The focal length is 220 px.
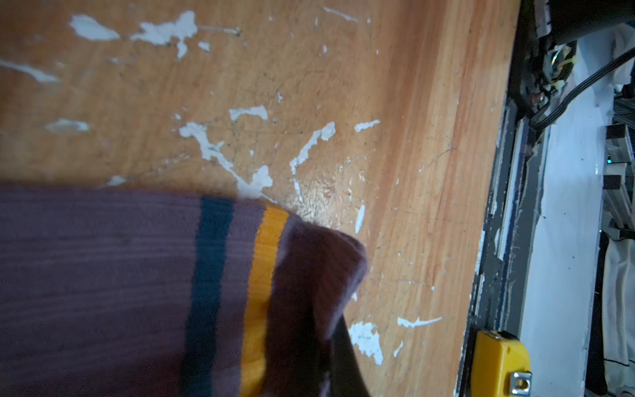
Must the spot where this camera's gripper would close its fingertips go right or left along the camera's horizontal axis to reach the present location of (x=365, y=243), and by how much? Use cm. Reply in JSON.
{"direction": "right", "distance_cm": 2.4}

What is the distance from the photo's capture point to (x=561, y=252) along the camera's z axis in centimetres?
32.3

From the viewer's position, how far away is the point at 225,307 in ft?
0.263

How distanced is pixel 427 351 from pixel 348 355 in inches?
4.94

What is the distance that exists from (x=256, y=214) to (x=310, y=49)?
72 millimetres

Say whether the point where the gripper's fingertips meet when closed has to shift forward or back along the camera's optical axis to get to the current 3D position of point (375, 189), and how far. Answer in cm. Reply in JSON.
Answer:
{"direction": "forward", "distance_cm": 3.0}

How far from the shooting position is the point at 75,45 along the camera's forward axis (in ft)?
0.205

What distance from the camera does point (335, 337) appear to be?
0.074 meters

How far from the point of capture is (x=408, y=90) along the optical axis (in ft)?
0.445

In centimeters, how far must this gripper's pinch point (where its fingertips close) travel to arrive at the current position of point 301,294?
1.3

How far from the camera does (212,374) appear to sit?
0.254 feet

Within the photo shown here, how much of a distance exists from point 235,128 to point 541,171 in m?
0.345

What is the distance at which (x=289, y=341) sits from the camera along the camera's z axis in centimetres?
9.2

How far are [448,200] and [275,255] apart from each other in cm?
13.4

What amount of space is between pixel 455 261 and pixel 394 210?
8.1 centimetres

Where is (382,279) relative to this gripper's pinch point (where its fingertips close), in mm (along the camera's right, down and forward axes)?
(35, -3, 35)

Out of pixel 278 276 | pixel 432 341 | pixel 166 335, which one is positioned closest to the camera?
pixel 166 335

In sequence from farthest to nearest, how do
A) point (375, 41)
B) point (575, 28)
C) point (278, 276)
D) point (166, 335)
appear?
point (575, 28) → point (375, 41) → point (278, 276) → point (166, 335)

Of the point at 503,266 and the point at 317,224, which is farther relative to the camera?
the point at 503,266

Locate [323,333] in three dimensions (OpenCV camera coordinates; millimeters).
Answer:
(0, 46, 77)

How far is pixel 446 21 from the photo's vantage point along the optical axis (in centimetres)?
15.4

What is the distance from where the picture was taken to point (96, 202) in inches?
2.43

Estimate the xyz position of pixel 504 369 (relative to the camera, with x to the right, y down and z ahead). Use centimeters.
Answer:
(14.7, 13.5, 18.0)

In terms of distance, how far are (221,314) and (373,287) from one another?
81 millimetres

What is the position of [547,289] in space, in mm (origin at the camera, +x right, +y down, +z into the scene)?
(298, 122, 294)

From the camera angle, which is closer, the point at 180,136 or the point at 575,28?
the point at 180,136

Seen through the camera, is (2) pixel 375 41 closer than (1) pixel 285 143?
No
